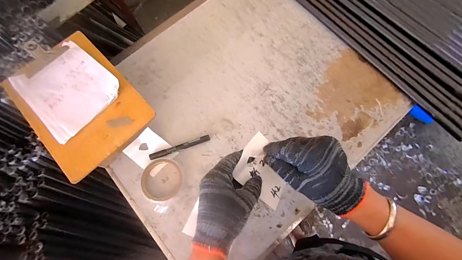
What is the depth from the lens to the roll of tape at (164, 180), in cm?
51.2
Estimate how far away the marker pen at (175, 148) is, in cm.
54.0
